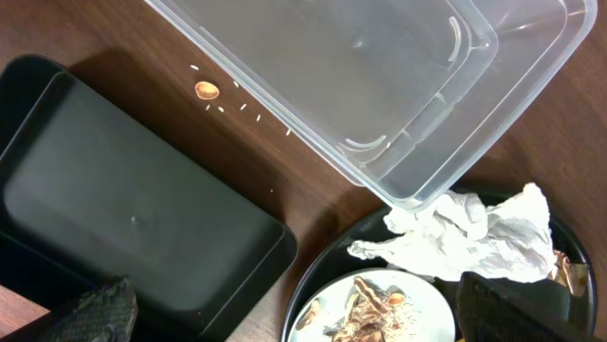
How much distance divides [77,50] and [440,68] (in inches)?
12.79

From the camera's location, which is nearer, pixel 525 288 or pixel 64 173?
pixel 64 173

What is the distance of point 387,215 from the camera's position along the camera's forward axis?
0.324 metres

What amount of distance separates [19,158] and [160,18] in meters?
0.178

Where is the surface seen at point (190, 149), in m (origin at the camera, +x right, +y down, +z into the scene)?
(-0.106, -0.020, 0.308)

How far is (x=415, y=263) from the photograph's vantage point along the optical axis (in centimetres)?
32.5

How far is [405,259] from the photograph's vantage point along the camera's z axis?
326 millimetres

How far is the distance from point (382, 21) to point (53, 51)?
287mm

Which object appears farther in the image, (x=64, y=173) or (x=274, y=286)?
(x=274, y=286)

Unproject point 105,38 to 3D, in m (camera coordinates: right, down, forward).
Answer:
(-0.169, -0.113, 0.279)

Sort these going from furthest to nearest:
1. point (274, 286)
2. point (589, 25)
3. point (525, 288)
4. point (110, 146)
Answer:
1. point (525, 288)
2. point (274, 286)
3. point (110, 146)
4. point (589, 25)

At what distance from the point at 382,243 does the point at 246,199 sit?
0.464ft

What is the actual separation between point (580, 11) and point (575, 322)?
1.179 feet

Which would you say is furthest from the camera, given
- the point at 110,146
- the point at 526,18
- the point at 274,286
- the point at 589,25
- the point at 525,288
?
the point at 525,288

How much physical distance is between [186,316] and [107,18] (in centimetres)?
29.5

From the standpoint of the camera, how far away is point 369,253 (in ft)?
1.097

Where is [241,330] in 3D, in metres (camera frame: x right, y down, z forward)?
(-0.068, 0.174, 0.358)

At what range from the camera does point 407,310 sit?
36.1cm

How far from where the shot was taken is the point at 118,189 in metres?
0.307

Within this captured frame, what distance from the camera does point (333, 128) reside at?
315 millimetres

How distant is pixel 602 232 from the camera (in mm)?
382

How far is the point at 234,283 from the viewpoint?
344mm

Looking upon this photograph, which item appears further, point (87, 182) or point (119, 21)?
point (87, 182)
